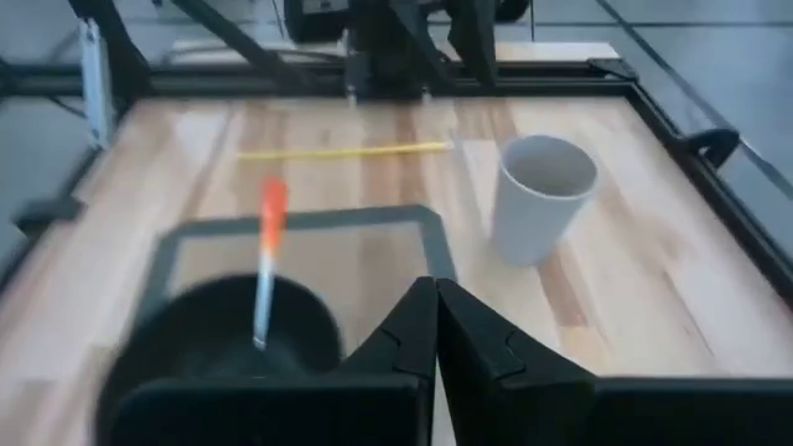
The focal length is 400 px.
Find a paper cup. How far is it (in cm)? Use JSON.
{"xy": [540, 197], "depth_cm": 30.6}
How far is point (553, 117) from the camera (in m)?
0.555
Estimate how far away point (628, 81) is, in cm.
58.9
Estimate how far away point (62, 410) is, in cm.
29.5
